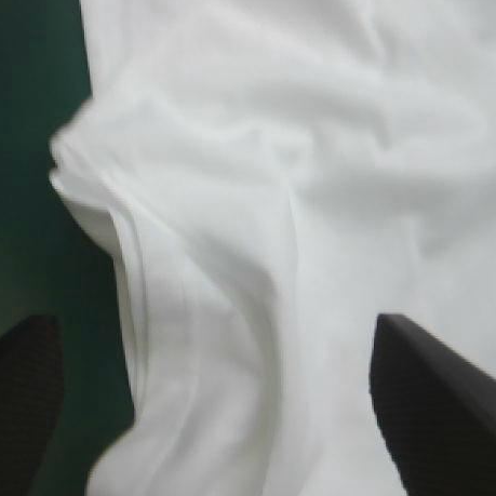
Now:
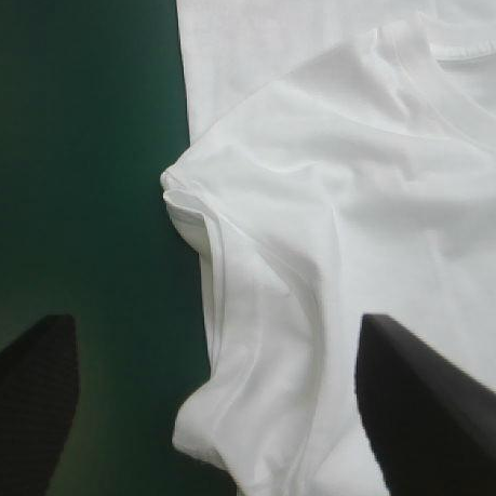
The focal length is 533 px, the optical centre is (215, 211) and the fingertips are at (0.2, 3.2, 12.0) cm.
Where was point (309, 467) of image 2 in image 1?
out of view
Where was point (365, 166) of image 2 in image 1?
[329, 130]
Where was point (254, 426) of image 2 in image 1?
[190, 491]
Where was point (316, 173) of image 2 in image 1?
[264, 139]
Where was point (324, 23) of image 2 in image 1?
out of view
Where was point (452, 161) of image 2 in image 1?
[437, 123]
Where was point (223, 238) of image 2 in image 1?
[140, 240]
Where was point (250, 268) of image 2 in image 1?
[180, 282]
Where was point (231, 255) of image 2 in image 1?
[153, 265]
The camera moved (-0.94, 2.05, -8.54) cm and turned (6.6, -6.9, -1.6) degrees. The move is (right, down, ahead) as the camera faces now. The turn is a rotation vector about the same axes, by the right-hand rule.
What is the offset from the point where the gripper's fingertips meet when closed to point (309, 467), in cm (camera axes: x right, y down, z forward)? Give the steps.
In image 1: out of view, so can't triangulate
Depth by eye ≈ 26.4 cm
Right of the camera = (x - centre x) · depth / focal length = (309 - 215) · 26.4 / 533 = 4.7 cm
Down from the camera = (y - centre y) · depth / focal length = (467 - 211) · 26.4 / 533 = 12.7 cm
From the fingertips = (right, down, depth) - fingertips = (4.7, 12.7, 26.4) - (0.2, 3.2, 12.0) = (4.5, 9.5, 14.4) cm
Between the fingers? no
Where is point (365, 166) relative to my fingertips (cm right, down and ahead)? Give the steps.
In image 1: (329, 130)
Lens distortion: small
With the camera's turn undone = (329, 130) rotated by (-6.6, 6.9, 1.6) degrees = (398, 195)
Disparity in x = 398 - 365 = 33 px
Pixels from centre = 398 - 215 = 183 px
Depth = (focal length · move right - pixels from centre · move ahead) / disparity = (533 · (-0.94) - 183 · (-8.54)) / 33 = (-501.02 - (-1562.82)) / 33 = 1061.8 / 33 = 32.2 cm
Right of the camera = (x - centre x) · depth / focal length = (365 - 215) · 32.2 / 533 = 9.1 cm
Down from the camera = (y - centre y) · depth / focal length = (166 - 211) · 32.2 / 533 = -2.7 cm
From the fingertips = (right, down, depth) - fingertips = (9.1, -2.7, 32.2) - (0.2, 3.2, 12.0) = (8.9, -5.9, 20.2) cm
Between the fingers? no
